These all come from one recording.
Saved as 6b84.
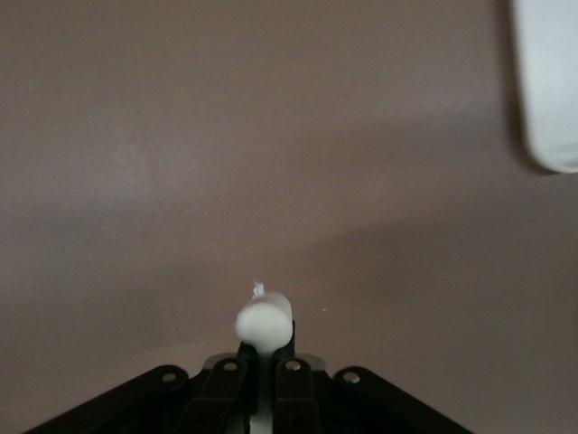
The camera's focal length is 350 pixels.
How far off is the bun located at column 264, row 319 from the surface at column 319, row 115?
~175 mm
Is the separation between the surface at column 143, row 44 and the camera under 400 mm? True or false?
true
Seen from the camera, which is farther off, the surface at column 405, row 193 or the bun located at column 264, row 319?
the surface at column 405, row 193
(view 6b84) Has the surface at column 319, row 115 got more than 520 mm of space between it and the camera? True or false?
false
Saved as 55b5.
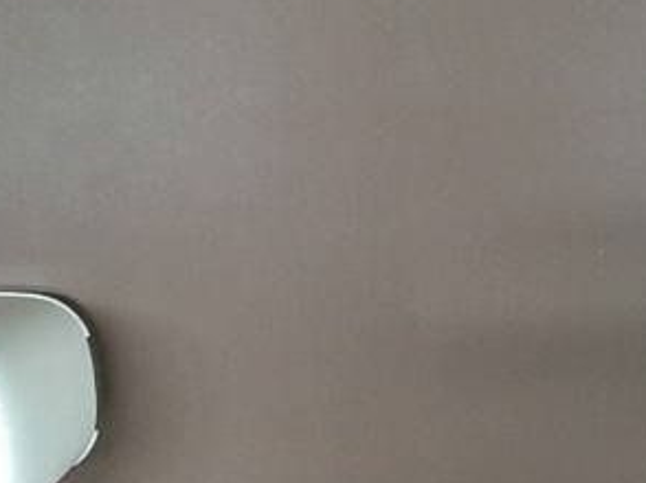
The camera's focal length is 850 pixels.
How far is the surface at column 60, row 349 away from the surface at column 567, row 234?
~364 mm
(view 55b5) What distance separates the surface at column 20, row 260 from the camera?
~627 mm
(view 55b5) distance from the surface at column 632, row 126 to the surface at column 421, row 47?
~160 mm
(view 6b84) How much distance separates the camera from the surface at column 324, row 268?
~281 mm
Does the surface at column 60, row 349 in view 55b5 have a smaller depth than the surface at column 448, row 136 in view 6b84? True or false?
false
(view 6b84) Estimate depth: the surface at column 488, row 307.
~286 mm
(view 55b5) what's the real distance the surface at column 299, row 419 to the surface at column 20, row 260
~237 mm
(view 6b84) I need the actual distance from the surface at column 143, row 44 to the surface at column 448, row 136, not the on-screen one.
~235 mm
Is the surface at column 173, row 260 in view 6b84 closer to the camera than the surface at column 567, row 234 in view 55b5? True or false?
true
